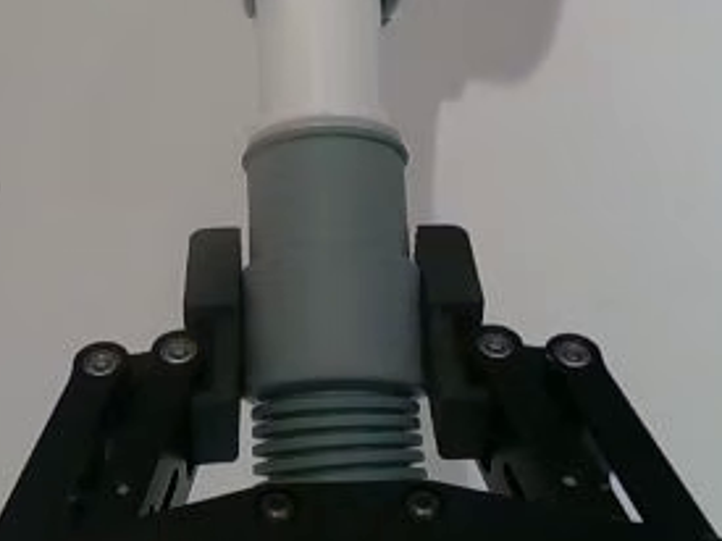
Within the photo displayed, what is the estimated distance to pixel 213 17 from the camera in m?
0.382

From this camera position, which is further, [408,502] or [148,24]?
[148,24]

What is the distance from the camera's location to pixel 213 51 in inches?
15.01

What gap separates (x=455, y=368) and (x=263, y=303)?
32 mm

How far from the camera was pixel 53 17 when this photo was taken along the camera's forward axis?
415mm

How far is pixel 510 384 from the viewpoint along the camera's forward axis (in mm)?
162

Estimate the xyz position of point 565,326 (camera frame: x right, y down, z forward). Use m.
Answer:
(0.061, 0.016, 0.319)

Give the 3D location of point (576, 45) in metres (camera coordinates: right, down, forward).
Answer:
(0.067, -0.070, 0.322)

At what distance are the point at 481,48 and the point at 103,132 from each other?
0.156 m

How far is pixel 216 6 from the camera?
0.381m

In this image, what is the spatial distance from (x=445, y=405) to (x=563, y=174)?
0.173 m

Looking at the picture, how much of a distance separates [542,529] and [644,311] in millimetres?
187

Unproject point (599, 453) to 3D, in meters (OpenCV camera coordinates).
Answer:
(0.034, 0.026, 0.156)

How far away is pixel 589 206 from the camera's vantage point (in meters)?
0.318

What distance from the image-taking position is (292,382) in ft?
0.536

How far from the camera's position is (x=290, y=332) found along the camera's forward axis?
0.165 metres

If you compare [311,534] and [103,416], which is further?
[103,416]

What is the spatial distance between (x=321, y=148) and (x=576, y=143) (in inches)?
6.70

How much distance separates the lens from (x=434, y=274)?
172 millimetres

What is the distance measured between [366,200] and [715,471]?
0.577 feet

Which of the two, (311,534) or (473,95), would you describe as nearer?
(311,534)

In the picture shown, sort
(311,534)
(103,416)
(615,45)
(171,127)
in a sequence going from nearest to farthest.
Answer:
(311,534) < (103,416) < (615,45) < (171,127)

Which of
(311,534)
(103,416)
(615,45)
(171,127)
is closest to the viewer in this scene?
(311,534)
